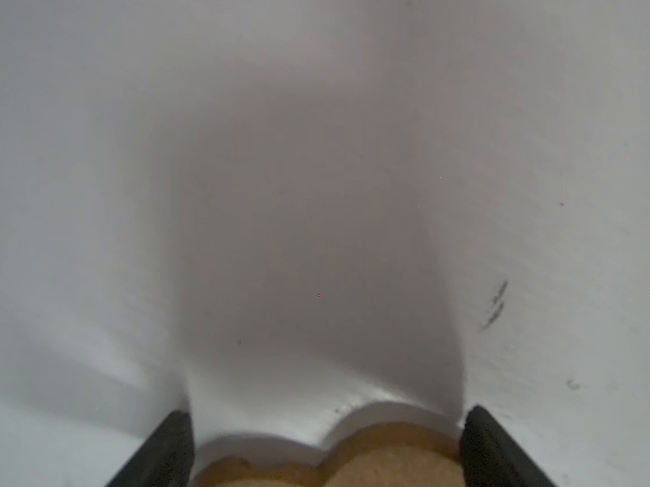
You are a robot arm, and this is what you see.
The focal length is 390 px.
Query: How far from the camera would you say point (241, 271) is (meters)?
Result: 0.089 m.
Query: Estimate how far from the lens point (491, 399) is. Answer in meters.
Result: 0.103 m.
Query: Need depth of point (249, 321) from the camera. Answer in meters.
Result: 0.093 m.
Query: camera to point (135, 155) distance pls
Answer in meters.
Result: 0.079 m.
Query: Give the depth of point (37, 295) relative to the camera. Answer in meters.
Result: 0.087 m.
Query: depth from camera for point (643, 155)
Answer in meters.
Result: 0.083 m.
